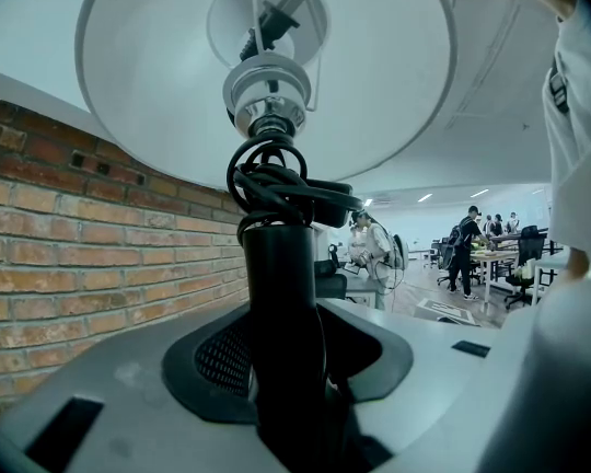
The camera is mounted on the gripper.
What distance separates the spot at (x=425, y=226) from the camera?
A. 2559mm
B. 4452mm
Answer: B.
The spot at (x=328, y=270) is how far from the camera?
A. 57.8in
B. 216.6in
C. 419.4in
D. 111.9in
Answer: A.
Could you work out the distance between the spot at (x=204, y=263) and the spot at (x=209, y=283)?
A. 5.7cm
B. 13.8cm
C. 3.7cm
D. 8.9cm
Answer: D.
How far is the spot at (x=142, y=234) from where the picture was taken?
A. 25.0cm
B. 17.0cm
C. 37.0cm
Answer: C.
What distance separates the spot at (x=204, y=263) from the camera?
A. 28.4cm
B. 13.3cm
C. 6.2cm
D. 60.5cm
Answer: D.
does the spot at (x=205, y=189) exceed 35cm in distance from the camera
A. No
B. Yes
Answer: B.
